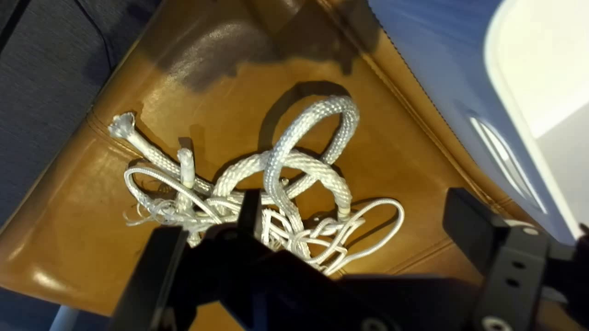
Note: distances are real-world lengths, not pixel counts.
[request] How far is the point at (387, 184) from the point at (76, 269)?
[reply] 0.372 meters
[request] Pick the nearer of the point at (226, 138) and the point at (387, 184).
[reply] the point at (226, 138)
[request] how far away is the point at (328, 142) from the point at (41, 110)
[reply] 1.065 meters
[request] More than 0.9 meters between the camera and the point at (76, 269)? Yes or no?
[reply] no
